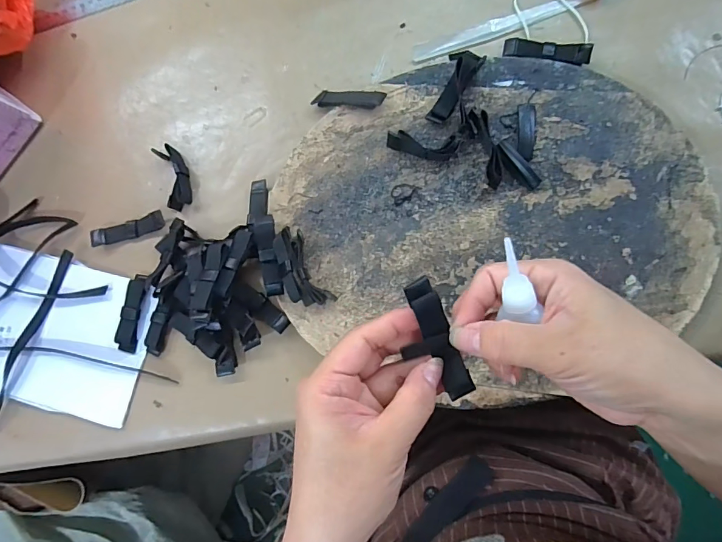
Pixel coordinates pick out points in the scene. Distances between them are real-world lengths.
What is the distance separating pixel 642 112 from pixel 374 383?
305 millimetres

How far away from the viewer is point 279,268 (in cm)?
35.3

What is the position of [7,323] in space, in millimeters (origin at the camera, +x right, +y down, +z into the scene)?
(-332, 49, 403)

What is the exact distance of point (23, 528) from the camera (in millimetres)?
675

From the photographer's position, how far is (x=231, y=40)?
410mm

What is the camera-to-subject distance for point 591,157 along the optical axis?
334mm

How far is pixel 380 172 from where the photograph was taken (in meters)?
0.360

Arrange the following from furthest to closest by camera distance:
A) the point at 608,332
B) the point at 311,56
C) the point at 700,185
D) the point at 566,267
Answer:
1. the point at 311,56
2. the point at 700,185
3. the point at 566,267
4. the point at 608,332

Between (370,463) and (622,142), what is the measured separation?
313 millimetres

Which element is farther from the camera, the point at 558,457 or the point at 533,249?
the point at 558,457

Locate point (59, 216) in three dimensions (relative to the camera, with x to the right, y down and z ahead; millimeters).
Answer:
(-297, -54, 421)

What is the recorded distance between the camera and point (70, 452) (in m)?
0.389

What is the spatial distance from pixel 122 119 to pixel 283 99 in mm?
163

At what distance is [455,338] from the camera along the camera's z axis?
22.3 centimetres

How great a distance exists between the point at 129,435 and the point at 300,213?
25.1cm

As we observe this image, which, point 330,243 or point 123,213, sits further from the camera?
point 123,213

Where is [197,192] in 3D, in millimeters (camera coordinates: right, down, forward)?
(-154, -74, 400)

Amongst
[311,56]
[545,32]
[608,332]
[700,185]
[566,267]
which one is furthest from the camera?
[311,56]

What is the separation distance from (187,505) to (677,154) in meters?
0.874

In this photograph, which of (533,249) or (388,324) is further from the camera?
(533,249)

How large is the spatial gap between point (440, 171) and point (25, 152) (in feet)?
1.353

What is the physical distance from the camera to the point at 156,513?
72.2 centimetres

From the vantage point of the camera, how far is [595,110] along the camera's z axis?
1.106 feet
